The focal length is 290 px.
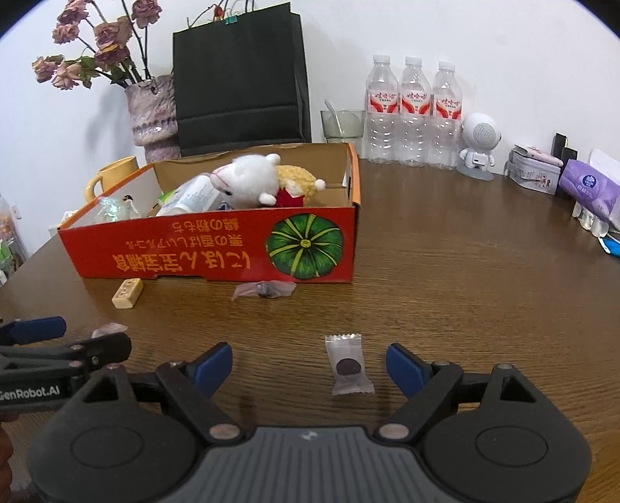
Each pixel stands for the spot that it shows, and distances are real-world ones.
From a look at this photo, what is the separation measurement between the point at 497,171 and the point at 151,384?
70.8 centimetres

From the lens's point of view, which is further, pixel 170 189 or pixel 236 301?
pixel 170 189

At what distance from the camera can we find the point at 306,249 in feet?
0.723

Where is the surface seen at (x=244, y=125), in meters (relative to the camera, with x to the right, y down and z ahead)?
(-0.123, -0.285, 0.469)

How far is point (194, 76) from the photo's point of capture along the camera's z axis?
1.370 feet

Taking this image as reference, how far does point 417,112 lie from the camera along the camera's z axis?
448 millimetres

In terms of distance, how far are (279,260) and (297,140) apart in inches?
13.15

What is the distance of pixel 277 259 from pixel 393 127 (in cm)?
41.9

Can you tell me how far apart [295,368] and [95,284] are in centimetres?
25.9

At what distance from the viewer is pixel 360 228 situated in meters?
0.320

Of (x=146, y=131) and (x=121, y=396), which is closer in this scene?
(x=121, y=396)

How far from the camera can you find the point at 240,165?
0.238 m

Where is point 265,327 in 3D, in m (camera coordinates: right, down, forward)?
(-0.034, 0.036, 0.210)

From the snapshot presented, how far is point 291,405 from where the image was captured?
159 millimetres

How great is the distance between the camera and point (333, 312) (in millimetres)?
218

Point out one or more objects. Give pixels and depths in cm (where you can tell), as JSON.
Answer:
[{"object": "clear-wrapped dark candy", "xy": [349, 368]}, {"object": "black paper bag", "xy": [240, 77], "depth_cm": 41.4}]

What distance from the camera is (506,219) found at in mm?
336

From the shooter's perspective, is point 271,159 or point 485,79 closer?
point 271,159
